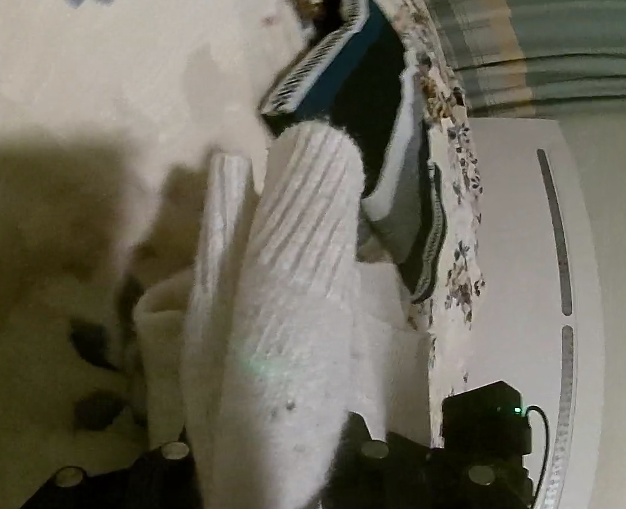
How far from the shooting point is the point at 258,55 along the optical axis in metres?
0.204

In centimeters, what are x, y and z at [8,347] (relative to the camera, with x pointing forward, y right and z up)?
(7.8, -9.5, -2.7)

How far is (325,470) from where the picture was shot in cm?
7.3

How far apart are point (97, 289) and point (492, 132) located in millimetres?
1561

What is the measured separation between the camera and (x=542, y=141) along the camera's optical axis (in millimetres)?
1200

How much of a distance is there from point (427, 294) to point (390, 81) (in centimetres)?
24.3

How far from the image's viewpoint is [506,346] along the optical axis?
926 mm

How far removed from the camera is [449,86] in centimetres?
88.3

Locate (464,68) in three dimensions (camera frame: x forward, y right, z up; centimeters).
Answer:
(124.5, 65.4, 78.8)

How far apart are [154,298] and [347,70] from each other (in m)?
0.196

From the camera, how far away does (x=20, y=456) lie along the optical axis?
71 millimetres

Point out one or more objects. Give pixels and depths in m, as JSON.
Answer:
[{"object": "folded striped garment", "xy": [378, 128], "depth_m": 0.254}, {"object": "white ribbed sweater", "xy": [298, 267], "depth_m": 0.082}, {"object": "floral blanket", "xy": [38, 71], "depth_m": 0.089}]

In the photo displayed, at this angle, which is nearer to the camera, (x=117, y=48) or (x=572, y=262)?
(x=117, y=48)

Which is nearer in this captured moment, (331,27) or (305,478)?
(305,478)

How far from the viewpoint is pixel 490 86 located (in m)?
1.272

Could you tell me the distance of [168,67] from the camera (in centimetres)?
14.4

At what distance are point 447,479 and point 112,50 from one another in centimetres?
19.2

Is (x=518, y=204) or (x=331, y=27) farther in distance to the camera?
(x=518, y=204)
